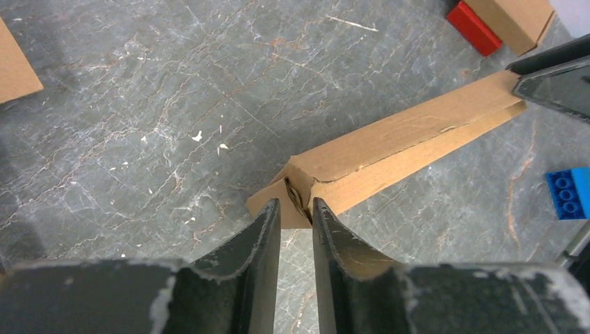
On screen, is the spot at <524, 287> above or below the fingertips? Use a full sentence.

In the image, the spot at <524, 287> is below the fingertips.

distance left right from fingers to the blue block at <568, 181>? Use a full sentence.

Laterally, the blue block at <568, 181> lies away from the gripper tips by 0.350 metres to the right.

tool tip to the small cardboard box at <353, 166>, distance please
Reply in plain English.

Straight-line range from the fingertips to the small cardboard box at <353, 166>: 0.036 metres.

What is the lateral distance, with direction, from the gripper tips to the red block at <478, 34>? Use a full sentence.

The side-to-side move that centers the gripper on the red block at <478, 34> is 0.243 metres to the right.

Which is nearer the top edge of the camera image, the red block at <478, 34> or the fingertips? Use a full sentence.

The red block at <478, 34> is closer to the top edge than the fingertips.

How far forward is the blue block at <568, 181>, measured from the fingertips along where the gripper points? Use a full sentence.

Along the tool axis, the blue block at <568, 181> sits beyond the tool tip by 0.148 metres.

